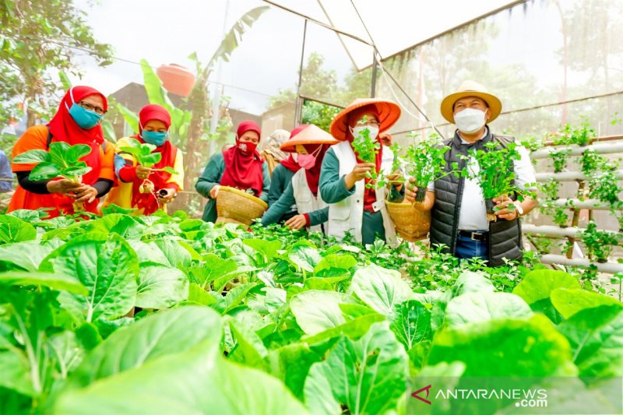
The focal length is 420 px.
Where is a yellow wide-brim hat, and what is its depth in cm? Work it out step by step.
Pixel: (381, 108)
Edges: (329, 127), (399, 107)
Span in pixels = √((399 − 329)² + (127 − 107)²) = 73 px
Physical span ≈ 33.9 cm
Depth = focal length × physical span ÷ span in pixels = 420 × 33.9 ÷ 73 = 195.0 cm
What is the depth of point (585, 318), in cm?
50.1
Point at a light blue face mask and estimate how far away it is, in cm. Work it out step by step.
Pixel: (83, 114)
Edges: (69, 96), (95, 125)
Span in pixels = √((95 − 69)² + (125 − 96)²) = 39 px
Physical span ≈ 16.0 cm
Depth = focal length × physical span ÷ span in pixels = 420 × 16.0 ÷ 39 = 172.3 cm
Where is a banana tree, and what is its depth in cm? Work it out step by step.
Pixel: (195, 104)
Edges: (178, 205), (256, 8)
Span in pixels = √((256 − 178)² + (205 − 8)²) = 212 px
Physical span ≈ 221.8 cm
Depth = focal length × physical span ÷ span in pixels = 420 × 221.8 ÷ 212 = 439.4 cm
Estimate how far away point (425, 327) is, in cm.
56.2
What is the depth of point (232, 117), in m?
4.636
